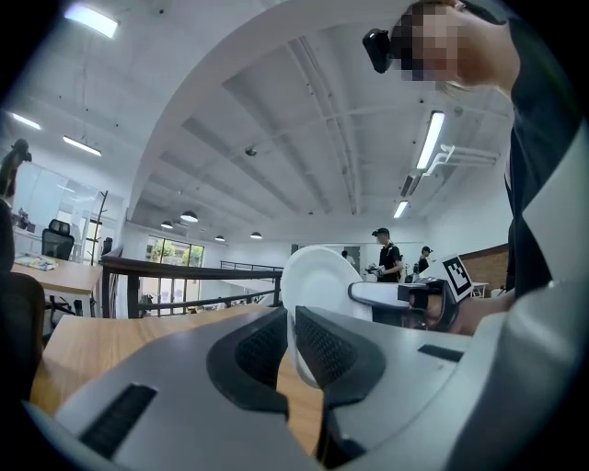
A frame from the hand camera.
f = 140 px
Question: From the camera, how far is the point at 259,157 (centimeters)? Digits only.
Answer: 339.6

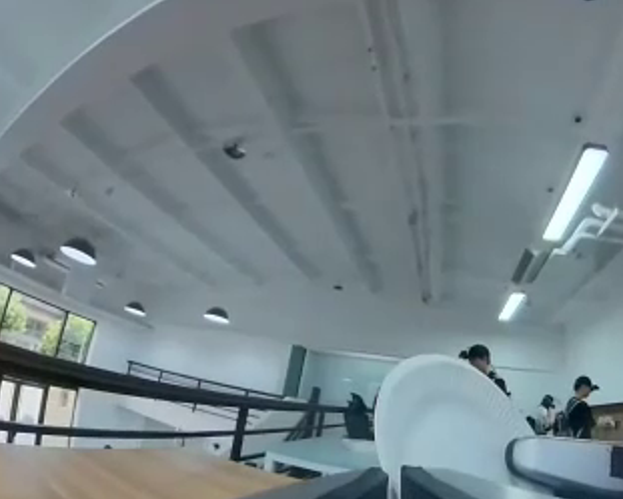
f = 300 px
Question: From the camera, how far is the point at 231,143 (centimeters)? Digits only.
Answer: 274.5

